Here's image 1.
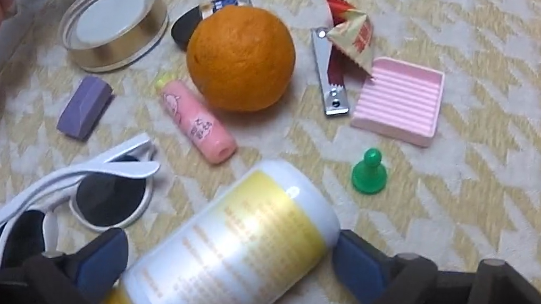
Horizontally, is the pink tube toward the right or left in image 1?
Left.

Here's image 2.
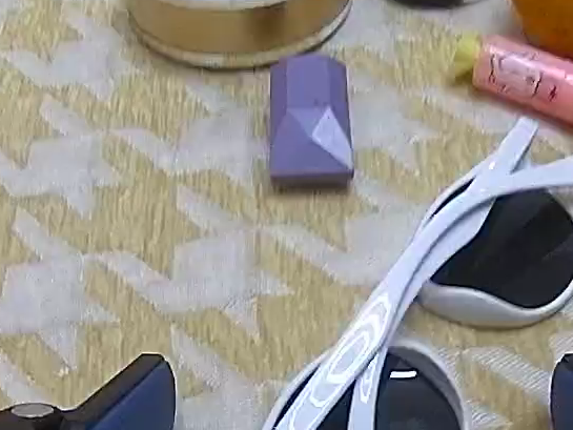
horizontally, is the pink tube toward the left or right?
Right.

